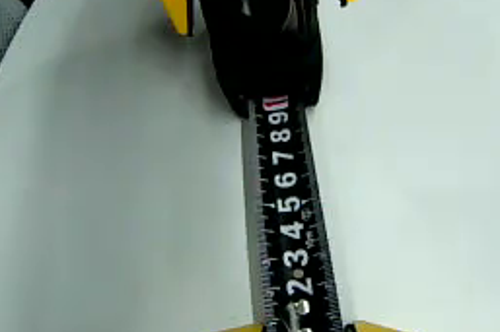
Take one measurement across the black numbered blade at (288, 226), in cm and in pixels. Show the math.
Physical span: about 2.2 cm
Endpoints: (259, 231), (322, 221)
Span in pixels = sqrt((322 - 259)^2 + (231 - 221)^2) = 64 px
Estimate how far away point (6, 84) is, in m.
0.20
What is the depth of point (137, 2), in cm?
24.3
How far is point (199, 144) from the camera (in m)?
0.17
